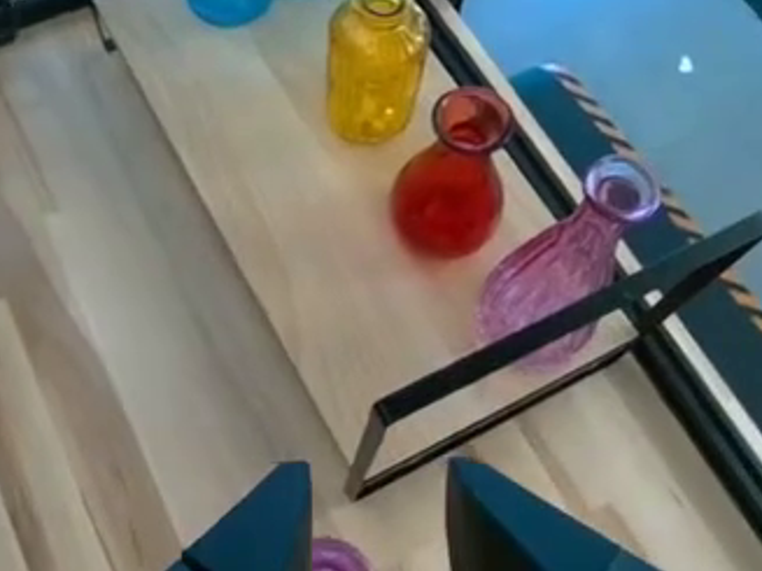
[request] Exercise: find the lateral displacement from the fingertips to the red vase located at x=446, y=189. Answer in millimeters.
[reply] Just about 65 mm right.
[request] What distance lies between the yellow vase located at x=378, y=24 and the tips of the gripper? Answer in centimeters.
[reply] Looks like 38.6 cm.
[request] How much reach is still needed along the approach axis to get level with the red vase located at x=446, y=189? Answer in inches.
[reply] Approximately 13.5 in.
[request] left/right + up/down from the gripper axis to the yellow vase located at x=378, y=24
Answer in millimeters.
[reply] The gripper should go 27 mm right and 84 mm up.
